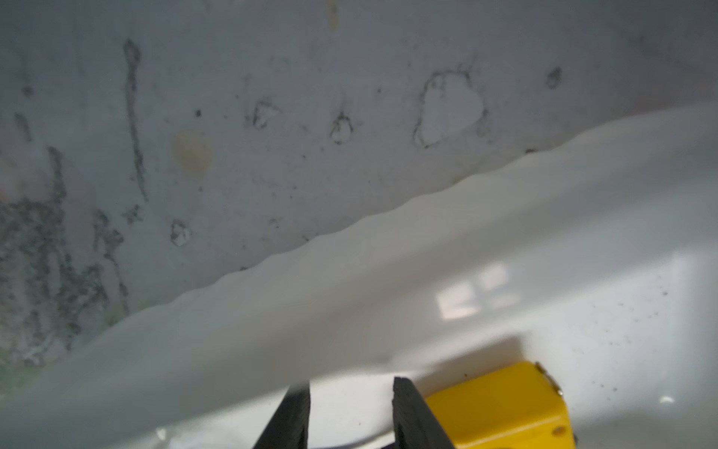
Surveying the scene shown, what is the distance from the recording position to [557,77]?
6.9 centimetres

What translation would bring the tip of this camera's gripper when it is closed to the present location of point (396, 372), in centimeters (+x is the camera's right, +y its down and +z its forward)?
(1.8, -0.2, 0.4)

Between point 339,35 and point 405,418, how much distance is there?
4.02 inches

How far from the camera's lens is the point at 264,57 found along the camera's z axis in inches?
2.65

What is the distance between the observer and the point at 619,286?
89mm

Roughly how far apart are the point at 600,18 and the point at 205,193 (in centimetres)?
11.7

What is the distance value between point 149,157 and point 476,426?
5.25 inches

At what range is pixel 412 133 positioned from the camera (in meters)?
0.073

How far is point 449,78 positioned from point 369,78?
22 millimetres

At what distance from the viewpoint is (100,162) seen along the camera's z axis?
76 millimetres

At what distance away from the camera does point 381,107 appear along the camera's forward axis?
7.1 cm

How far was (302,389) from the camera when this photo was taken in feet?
0.285

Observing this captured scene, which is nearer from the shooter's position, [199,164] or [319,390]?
[199,164]

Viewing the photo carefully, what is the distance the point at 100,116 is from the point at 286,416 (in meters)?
0.097

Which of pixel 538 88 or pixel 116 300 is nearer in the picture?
pixel 538 88

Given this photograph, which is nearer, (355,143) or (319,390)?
(355,143)

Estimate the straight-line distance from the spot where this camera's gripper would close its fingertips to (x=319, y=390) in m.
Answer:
0.017

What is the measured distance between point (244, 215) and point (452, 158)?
0.067 m

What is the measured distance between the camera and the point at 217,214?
0.265 ft

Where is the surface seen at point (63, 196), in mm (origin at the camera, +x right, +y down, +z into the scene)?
(-90, -13, 79)

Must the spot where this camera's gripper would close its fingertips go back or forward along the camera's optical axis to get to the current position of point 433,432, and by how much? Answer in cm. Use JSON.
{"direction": "back", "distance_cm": 3.0}

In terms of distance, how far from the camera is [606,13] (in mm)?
64

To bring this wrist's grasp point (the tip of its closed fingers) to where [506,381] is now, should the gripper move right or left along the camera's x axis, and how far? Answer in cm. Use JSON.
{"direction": "right", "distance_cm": 5.8}

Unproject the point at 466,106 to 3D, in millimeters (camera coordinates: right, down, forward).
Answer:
(33, -35, 71)

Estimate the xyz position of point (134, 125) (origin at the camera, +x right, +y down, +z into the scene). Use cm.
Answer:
(-6.2, -3.1, 7.3)
